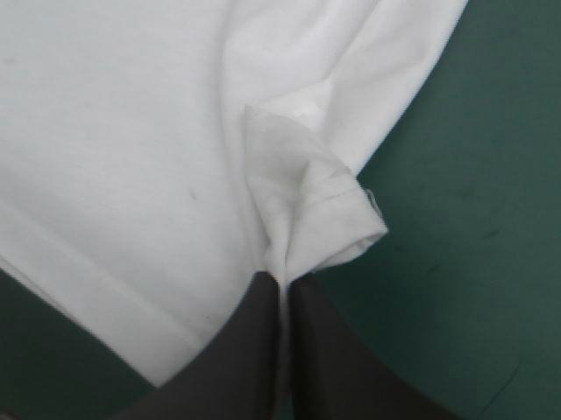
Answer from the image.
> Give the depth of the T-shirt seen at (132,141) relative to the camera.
24.1 centimeters
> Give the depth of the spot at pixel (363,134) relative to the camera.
19.7 centimeters
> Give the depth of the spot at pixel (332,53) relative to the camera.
21.9 centimeters
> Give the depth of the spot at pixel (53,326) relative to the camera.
24.6 centimeters
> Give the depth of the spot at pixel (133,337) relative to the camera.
23.3 centimeters
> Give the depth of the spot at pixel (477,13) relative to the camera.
21.3 centimeters
